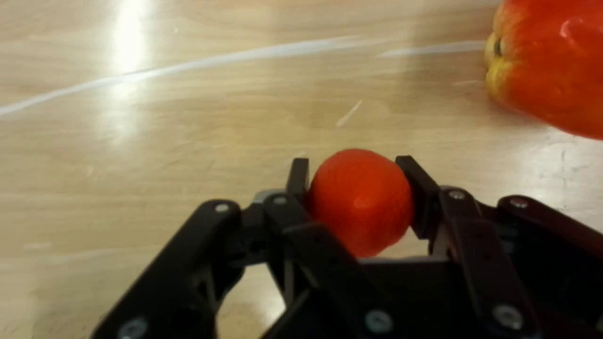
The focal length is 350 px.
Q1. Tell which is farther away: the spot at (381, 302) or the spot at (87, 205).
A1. My answer is the spot at (87, 205).

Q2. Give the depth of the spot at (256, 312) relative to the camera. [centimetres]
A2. About 21.6 centimeters.

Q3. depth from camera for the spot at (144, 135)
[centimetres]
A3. 21.2 centimeters or so.

